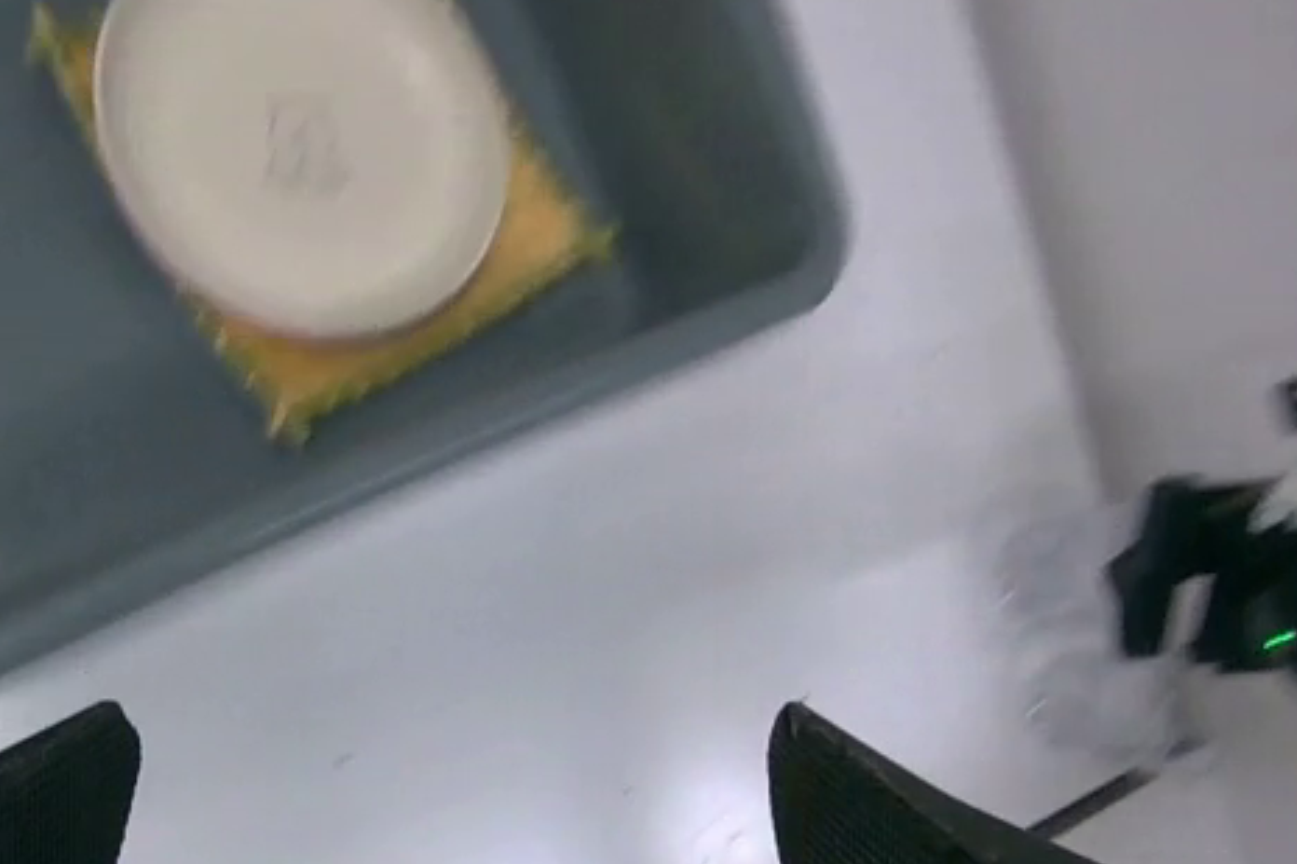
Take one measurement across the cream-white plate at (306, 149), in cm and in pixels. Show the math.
Real span ≈ 19.7 cm
Edges: (99, 125), (504, 125)
Apparent span = 504 - 99 = 405 px
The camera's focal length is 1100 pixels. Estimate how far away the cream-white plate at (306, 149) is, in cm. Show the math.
Depth = focal length · real span / apparent span = 1100 · 19.7 / 405 = 53.5 cm
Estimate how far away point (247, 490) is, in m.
0.522
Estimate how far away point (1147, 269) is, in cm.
71.5
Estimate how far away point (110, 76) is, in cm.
47.9
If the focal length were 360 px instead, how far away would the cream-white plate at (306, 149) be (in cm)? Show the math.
Depth = focal length · real span / apparent span = 360 · 19.7 / 405 = 17.5 cm
